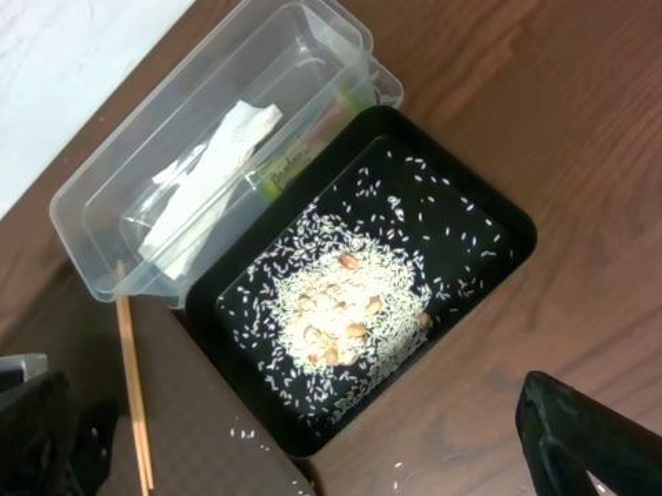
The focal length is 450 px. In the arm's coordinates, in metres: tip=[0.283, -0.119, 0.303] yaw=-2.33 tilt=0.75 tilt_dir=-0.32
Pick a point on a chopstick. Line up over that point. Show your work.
Chopstick: pixel (124, 318)
Where the gripper would land: (427, 367)
Error right in the image ≈ -0.315 m
Error up in the image ≈ 0.046 m
Image right, in the arm's axes = (cos(yaw), sin(yaw)) = (cos(-2.33), sin(-2.33)) = (-0.688, -0.725)
Image up, in the arm's axes = (-sin(yaw), cos(yaw)) = (0.725, -0.688)
Move = error right · image right + error up · image up = -0.315 · (-0.688, -0.725) + 0.046 · (0.725, -0.688) = (0.250, 0.197) m
New position = tip + move = (0.283, -0.119) + (0.250, 0.197) = (0.533, 0.078) m
Length of the move = √(0.250² + 0.197²) = 0.318 m
Lined up before the move (within 0.02 m)? 0.318 ≥ 0.02, so no
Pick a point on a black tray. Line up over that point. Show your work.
Black tray: pixel (468, 208)
Where the gripper would land: (427, 367)
Error right in the image ≈ 0.042 m
Error up in the image ≈ 0.134 m
Image right, in the arm's axes = (cos(yaw), sin(yaw)) = (cos(-2.33), sin(-2.33)) = (-0.688, -0.725)
Image up, in the arm's axes = (-sin(yaw), cos(yaw)) = (0.725, -0.688)
Move = error right · image right + error up · image up = 0.042 · (-0.688, -0.725) + 0.134 · (0.725, -0.688) = (0.068, -0.123) m
New position = tip + move = (0.283, -0.119) + (0.068, -0.123) = (0.351, -0.242) m
Length of the move = √(0.068² + (-0.123)²) = 0.141 m
Lined up before the move (within 0.02 m)? 0.141 ≥ 0.02, so no
